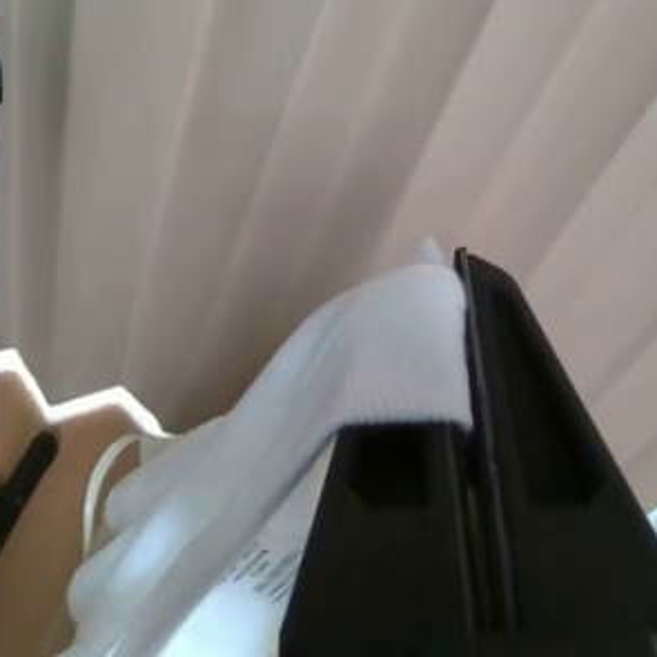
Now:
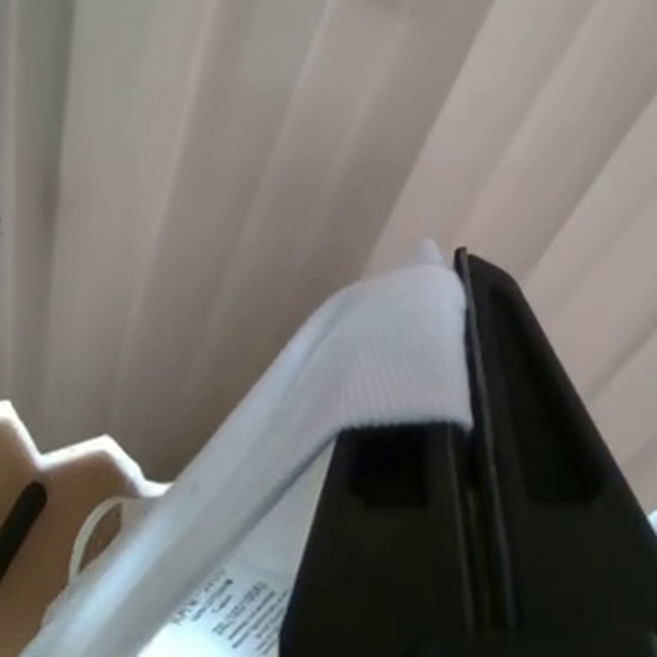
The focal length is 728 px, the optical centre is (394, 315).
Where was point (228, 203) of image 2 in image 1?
[257, 100]
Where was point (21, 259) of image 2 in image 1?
[26, 178]
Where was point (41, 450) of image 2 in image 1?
[50, 402]
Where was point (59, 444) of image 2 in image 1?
[69, 395]
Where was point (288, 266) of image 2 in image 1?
[323, 175]
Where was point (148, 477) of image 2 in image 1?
[165, 429]
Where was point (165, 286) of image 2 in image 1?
[185, 206]
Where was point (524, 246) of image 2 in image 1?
[593, 139]
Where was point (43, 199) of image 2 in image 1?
[50, 102]
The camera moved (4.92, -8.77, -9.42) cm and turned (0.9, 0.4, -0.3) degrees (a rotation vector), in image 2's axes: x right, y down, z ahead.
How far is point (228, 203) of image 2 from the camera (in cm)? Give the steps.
Same point in image 1: (257, 100)
Lens distortion: small
Without the rotation = (257, 100) rotated by (-0.9, -0.4, 0.3) degrees = (253, 111)
Parallax in y = 111 - 203 = -92 px
Pixels from centre = 111 - 315 = -204 px
Depth = (focal length · move down - pixels from centre · move ahead) / parallax = (728 · (-8.77) - (-204) · (-9.42)) / (-92) = (-6384.56 - 1921.68) / (-92) = -8306.24 / (-92) = 90.3 cm
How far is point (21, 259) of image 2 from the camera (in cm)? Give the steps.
Same point in image 1: (26, 178)
Lens distortion: small
Without the rotation = (26, 178) rotated by (-0.9, -0.4, 0.3) degrees = (21, 187)
Parallax in y = 187 - 259 = -72 px
Pixels from centre = 187 - 315 = -128 px
Depth = (focal length · move down - pixels from centre · move ahead) / parallax = (728 · (-8.77) - (-128) · (-9.42)) / (-72) = (-6384.56 - 1205.76) / (-72) = -7590.32 / (-72) = 105.4 cm
